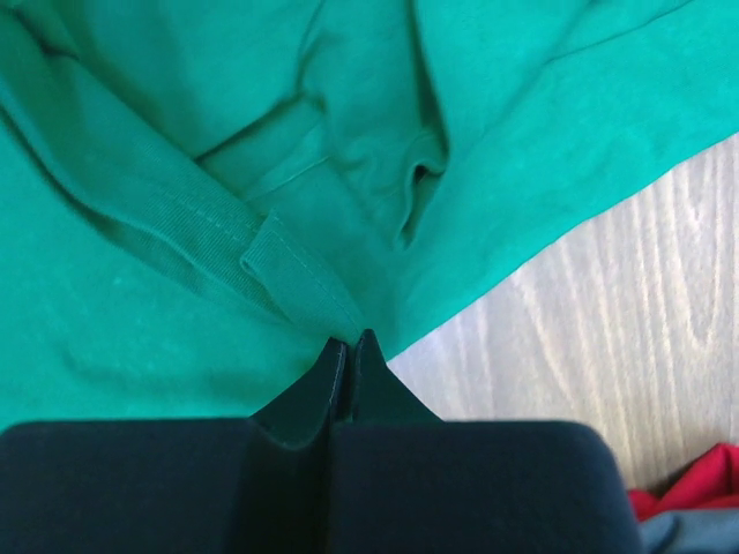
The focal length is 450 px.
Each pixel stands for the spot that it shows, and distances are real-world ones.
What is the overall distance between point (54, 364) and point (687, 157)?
258mm

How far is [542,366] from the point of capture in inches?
8.47

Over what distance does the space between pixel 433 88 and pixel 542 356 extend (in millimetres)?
131

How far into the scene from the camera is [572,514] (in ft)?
0.098

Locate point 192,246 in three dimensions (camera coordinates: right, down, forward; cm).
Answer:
(-5.5, -1.0, 13.8)

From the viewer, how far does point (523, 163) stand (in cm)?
17.4

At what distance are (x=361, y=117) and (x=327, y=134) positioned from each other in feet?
0.044

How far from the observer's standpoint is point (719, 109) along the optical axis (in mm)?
175

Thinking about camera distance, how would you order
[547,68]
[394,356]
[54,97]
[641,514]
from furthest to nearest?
[641,514], [394,356], [547,68], [54,97]

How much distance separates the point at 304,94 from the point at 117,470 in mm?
143

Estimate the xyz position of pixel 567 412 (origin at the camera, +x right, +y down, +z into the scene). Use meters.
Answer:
(0.098, 0.067, 0.226)

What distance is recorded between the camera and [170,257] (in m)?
0.149

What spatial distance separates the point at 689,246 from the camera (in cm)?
20.5

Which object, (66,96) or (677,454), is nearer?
(66,96)

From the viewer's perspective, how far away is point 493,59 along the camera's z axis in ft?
0.509

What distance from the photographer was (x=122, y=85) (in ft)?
0.483

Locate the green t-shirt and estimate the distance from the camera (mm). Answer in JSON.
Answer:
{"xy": [295, 283], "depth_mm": 145}

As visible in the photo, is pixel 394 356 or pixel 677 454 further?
pixel 677 454
